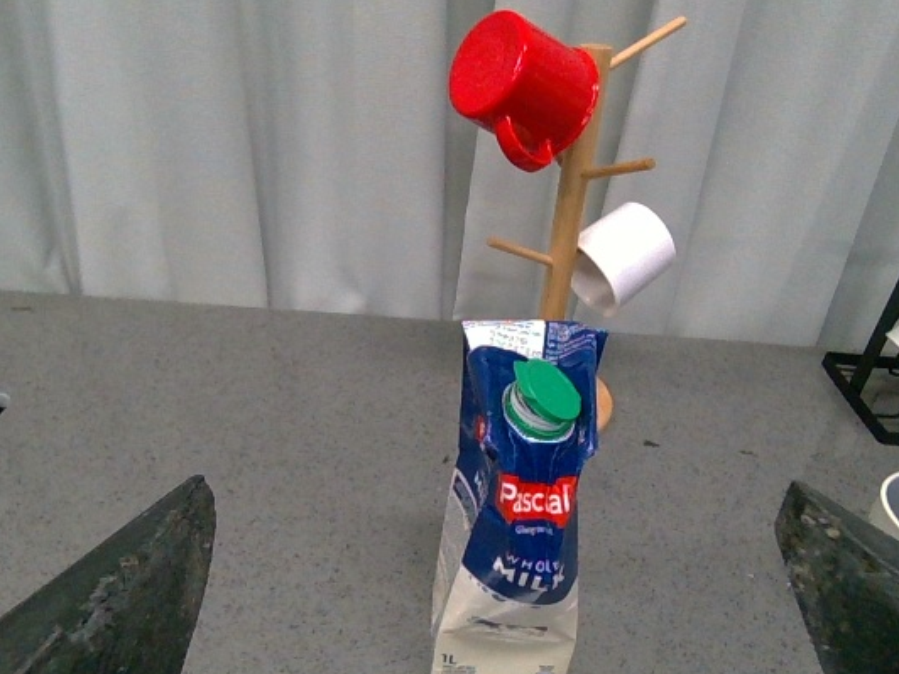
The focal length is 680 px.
<question>Checking alignment with the small white cup at (626, 249): does the arm go left or right?</question>
<answer>Right</answer>
<question>Work out where to send the fingers, relative to themselves, to reach the red cup at (524, 85). Round it. Spell it out.</question>
<answer>Right by five centimetres, up by two centimetres and forward by thirty-five centimetres</answer>
<question>Which way should I jog the tool to line it up with the wooden mug tree, left or right?</question>
<answer>Right</answer>
